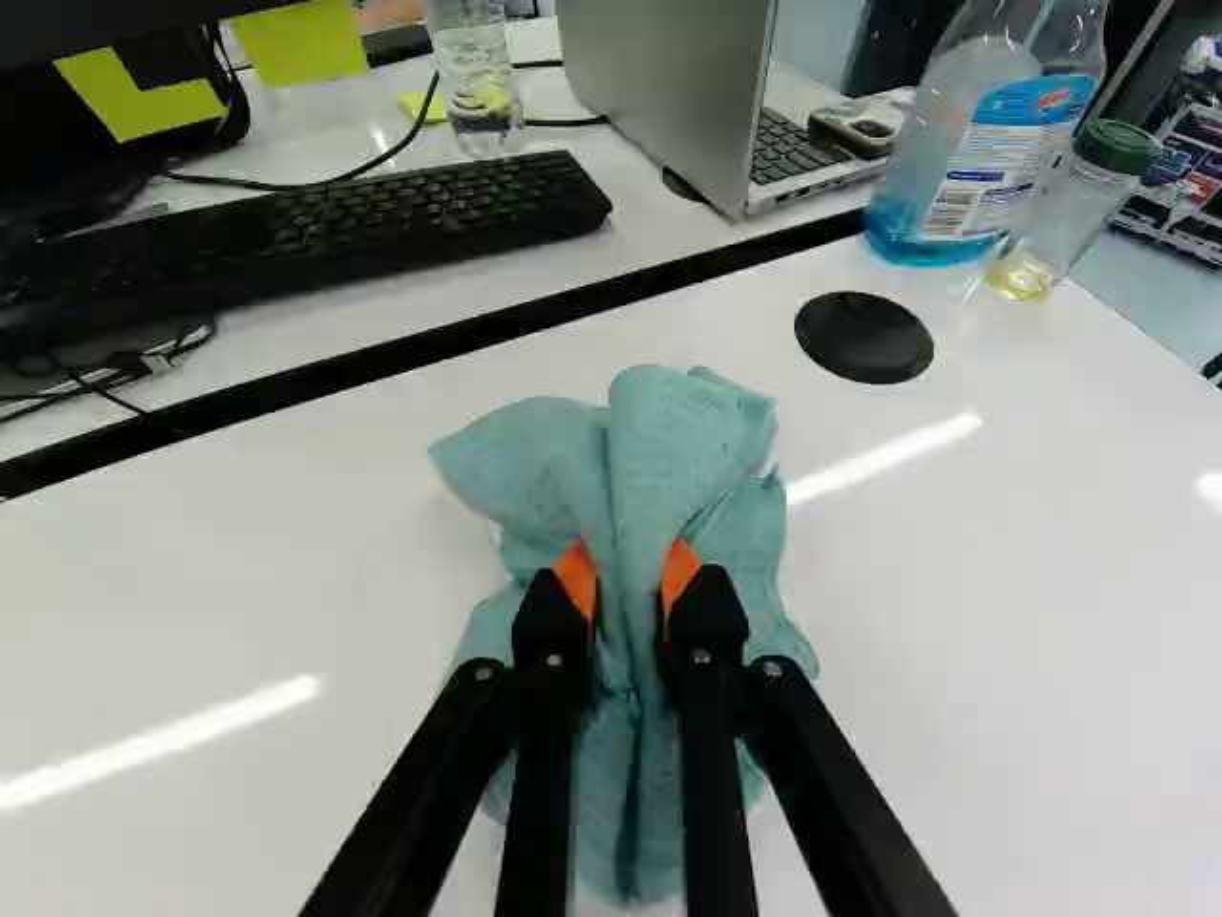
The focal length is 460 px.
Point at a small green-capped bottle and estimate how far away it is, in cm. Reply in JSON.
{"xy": [1079, 201], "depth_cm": 27.5}
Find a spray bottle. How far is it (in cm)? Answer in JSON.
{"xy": [976, 151], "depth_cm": 27.9}
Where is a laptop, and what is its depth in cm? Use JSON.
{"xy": [667, 98], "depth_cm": 36.3}
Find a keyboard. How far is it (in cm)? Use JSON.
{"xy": [382, 220], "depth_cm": 32.3}
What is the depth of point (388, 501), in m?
0.246
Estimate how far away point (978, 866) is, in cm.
16.3
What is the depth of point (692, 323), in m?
0.318
